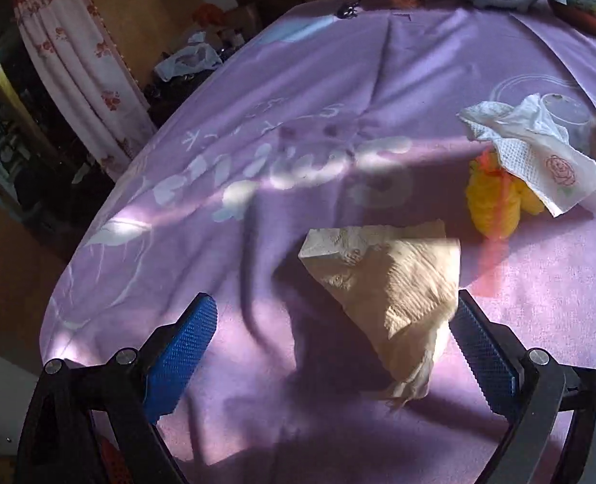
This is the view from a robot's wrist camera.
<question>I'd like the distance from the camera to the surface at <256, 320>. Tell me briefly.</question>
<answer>Maybe 16.1 centimeters.</answer>
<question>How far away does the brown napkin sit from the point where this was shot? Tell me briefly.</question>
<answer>Somewhere near 10.9 centimeters.</answer>
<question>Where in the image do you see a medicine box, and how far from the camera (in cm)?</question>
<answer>I can't find the medicine box in this picture.</answer>
